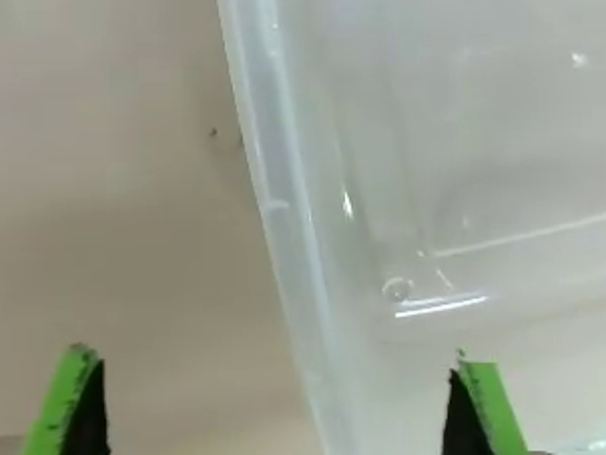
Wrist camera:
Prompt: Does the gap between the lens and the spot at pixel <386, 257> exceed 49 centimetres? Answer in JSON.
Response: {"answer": false}

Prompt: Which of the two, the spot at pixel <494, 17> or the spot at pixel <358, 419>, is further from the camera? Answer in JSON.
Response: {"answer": "spot at pixel <358, 419>"}

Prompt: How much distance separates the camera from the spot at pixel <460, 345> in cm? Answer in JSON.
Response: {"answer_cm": 25.1}

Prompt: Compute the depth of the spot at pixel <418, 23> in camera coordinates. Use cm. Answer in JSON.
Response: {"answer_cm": 20.5}

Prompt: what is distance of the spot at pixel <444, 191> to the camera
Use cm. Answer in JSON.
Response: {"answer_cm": 22.7}

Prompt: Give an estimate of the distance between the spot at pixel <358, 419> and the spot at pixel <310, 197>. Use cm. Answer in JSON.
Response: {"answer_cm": 8.9}

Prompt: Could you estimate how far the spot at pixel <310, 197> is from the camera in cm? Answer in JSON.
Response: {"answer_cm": 22.1}

